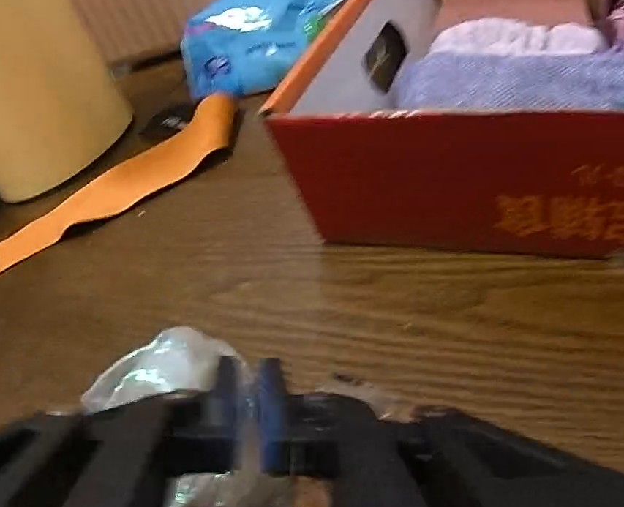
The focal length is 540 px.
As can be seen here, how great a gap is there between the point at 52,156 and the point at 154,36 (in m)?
0.20

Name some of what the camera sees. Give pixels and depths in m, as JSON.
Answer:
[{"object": "table", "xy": [502, 351], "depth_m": 0.181}, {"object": "red box", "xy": [538, 183], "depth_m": 0.177}]

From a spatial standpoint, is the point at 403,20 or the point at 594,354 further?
the point at 403,20

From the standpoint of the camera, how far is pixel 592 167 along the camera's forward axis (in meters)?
0.16

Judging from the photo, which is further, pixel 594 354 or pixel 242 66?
pixel 242 66

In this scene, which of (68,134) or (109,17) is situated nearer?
(68,134)

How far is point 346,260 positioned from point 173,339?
0.351 ft

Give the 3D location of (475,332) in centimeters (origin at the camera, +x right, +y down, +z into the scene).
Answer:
(6.0, 2.9, 19.1)

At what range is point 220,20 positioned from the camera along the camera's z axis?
0.37 metres

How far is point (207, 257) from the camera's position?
10.66 inches

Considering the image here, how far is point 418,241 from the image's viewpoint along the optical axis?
0.23 meters

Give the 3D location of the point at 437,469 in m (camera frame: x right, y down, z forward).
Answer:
(0.019, 0.031, 0.074)

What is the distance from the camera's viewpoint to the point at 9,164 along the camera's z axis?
37.3cm

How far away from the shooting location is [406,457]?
0.263ft

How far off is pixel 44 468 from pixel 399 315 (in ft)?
0.52

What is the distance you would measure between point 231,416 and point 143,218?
240 millimetres

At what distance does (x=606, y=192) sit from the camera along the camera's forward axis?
0.549 feet

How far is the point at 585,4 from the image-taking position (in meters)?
0.28
